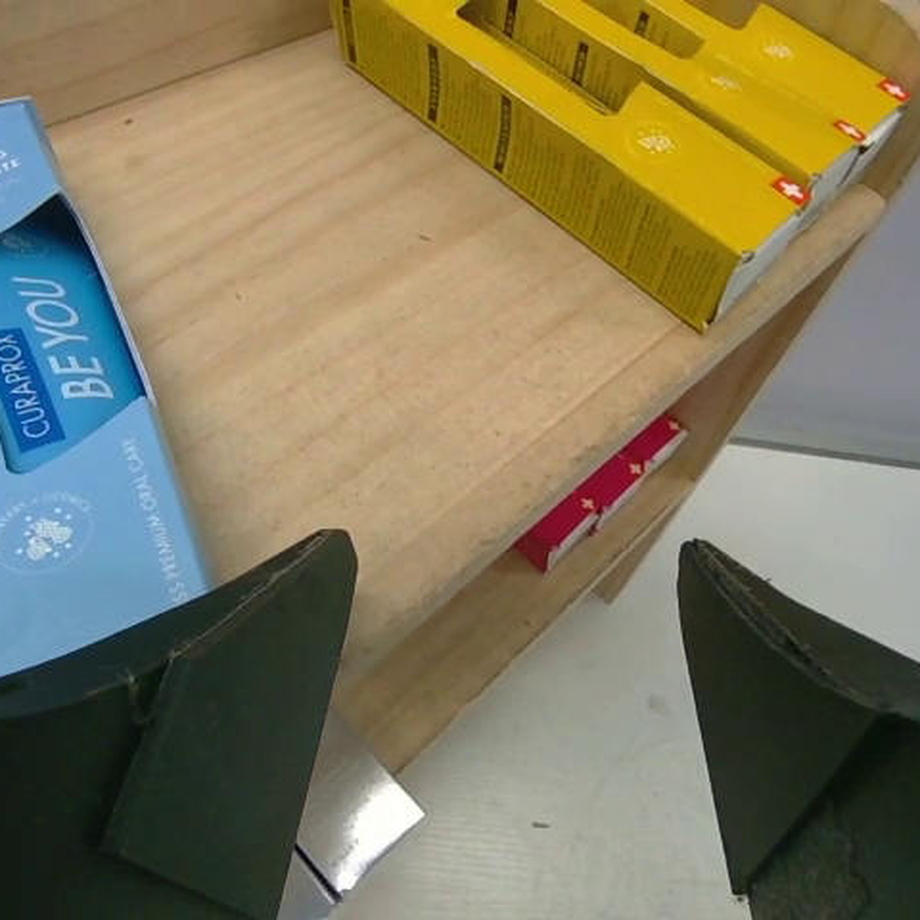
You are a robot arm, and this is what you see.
how far forward along the gripper's pointing direction is the yellow toothpaste carton @ <570, 37> relative to the finger tips
Give it in inches. Digits only.

6.7

From the wrist camera view, how far is the light blue carton @ <71, 535> from the fingertips, in inches? Digits only.

3.1

How far across, left or right, is the yellow toothpaste carton @ <570, 37> from the jaws, in inches? Digits only. Count right as positive.

+0.5

